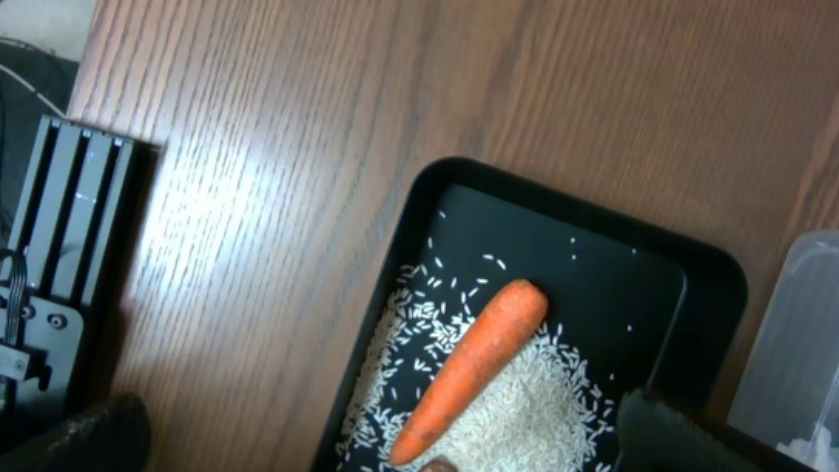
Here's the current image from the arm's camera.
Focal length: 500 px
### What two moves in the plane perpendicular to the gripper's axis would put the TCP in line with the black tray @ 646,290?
right: 15.7 cm, down: 8.6 cm

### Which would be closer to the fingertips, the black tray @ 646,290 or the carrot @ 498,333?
the carrot

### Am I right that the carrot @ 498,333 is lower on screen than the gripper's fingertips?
no

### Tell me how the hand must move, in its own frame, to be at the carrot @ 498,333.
right: 6.4 cm, down: 9.6 cm, forward: 15.6 cm

